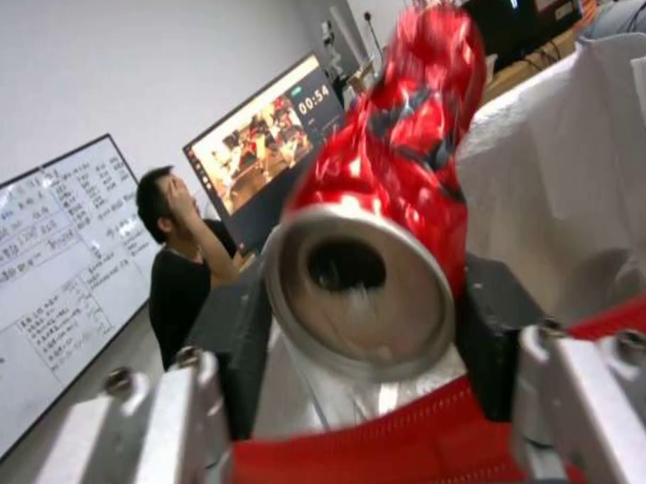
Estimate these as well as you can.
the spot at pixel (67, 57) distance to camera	235 centimeters
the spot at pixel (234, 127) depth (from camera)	123 centimeters
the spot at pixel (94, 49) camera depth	252 centimeters
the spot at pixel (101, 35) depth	260 centimeters
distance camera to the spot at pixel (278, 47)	467 centimeters
